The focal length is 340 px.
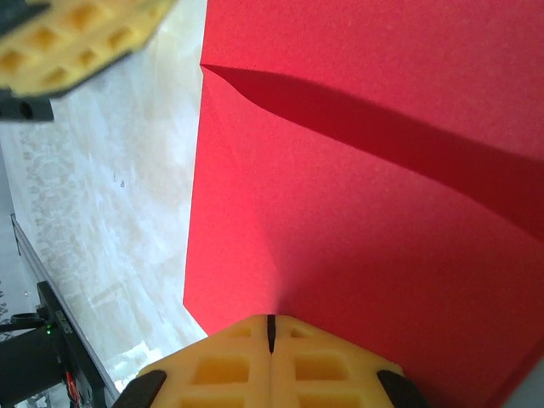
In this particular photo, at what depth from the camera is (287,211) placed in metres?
0.08

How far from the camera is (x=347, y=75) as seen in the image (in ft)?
0.21

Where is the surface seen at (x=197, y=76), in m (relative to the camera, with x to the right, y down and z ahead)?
(-0.022, -0.039, 0.099)

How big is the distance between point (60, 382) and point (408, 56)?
1.392ft

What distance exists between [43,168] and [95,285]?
0.13 meters

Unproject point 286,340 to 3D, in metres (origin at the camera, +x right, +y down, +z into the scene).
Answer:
(0.003, 0.030, 0.075)

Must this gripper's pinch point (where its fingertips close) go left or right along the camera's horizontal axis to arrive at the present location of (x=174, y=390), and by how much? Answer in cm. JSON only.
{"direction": "left", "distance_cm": 1.8}

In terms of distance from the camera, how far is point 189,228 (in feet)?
0.40

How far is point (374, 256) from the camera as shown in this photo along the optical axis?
0.06m

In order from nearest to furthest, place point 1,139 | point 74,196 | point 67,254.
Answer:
point 74,196 < point 67,254 < point 1,139

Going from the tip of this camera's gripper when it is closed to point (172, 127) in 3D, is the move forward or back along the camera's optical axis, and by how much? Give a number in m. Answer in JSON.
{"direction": "forward", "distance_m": 0.022}

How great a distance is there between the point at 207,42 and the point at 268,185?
45 millimetres

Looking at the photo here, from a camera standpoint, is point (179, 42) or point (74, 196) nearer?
point (179, 42)

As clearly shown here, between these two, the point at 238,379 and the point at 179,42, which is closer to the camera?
the point at 238,379

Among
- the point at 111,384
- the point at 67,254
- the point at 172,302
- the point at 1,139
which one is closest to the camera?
the point at 172,302

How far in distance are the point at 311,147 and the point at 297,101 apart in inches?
0.46

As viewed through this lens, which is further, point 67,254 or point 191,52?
point 67,254

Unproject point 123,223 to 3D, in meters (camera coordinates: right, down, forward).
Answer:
(-0.076, 0.008, 0.170)

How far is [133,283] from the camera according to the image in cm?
17.8

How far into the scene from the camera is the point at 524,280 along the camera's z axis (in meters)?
0.05

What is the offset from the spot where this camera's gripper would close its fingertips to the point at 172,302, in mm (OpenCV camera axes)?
(-44, 6, 53)

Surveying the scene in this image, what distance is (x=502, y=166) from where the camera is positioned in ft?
0.16

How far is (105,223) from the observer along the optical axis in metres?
0.19

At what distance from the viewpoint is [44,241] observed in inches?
14.26

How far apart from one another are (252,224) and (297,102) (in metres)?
0.04

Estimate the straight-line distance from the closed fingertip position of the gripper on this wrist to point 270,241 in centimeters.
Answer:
2.7
